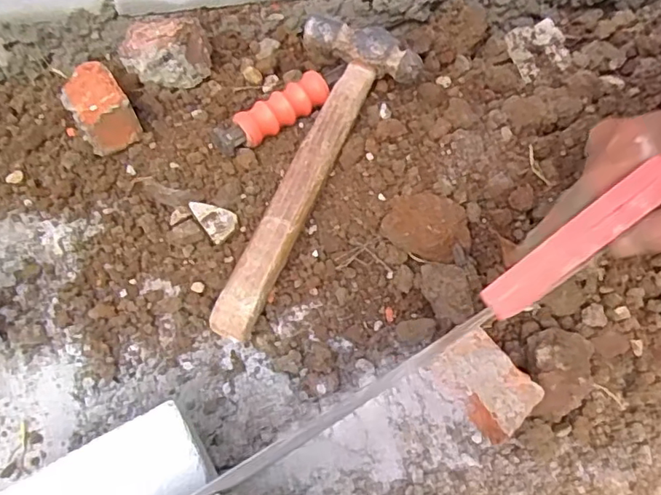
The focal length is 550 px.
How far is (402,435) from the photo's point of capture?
40.5cm

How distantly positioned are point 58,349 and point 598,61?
55.5 centimetres

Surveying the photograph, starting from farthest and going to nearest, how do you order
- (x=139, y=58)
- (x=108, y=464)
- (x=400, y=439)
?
(x=139, y=58), (x=400, y=439), (x=108, y=464)

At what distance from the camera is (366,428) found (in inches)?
15.87

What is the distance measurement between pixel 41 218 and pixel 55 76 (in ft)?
0.537

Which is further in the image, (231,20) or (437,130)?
(231,20)

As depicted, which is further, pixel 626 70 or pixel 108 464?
pixel 626 70

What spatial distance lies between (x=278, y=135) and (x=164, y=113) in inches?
4.10

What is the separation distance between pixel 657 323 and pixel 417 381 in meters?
0.224

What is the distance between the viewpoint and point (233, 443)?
0.405 metres

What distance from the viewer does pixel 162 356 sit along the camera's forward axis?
43.0 centimetres

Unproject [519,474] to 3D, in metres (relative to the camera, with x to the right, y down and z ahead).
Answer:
(0.140, 0.169, 0.410)

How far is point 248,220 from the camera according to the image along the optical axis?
1.475 ft

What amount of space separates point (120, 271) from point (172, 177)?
88 mm

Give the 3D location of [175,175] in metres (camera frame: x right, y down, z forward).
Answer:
(-0.128, -0.060, 0.453)

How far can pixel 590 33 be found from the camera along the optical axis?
1.896 ft

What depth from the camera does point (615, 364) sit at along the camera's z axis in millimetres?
455

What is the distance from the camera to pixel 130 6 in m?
0.528

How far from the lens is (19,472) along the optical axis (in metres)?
0.382

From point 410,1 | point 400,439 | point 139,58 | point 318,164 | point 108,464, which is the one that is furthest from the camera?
point 410,1

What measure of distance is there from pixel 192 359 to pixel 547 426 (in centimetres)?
27.9

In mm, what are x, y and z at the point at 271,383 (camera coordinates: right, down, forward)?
(-45, 104, 422)

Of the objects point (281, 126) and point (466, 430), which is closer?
point (466, 430)
